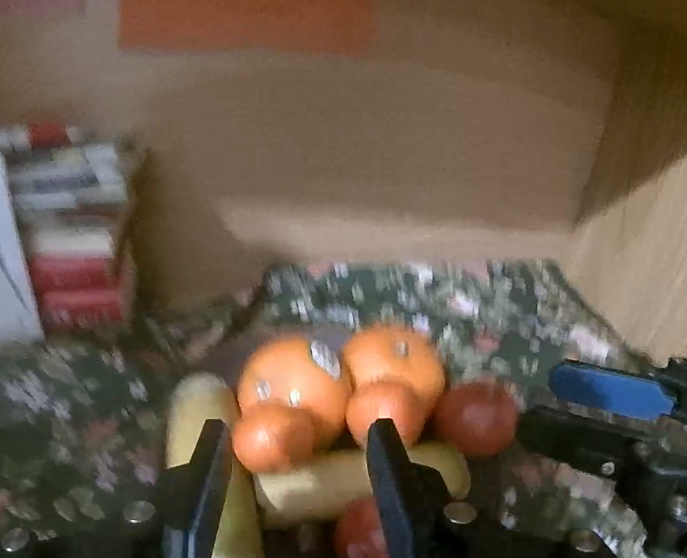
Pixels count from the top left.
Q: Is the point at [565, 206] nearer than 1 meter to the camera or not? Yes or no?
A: yes
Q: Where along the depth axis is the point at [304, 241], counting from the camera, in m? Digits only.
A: 0.409
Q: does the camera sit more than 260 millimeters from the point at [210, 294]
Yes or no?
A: yes
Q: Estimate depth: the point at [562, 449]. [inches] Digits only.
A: 5.0
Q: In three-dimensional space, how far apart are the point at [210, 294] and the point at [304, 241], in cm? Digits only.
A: 10.3
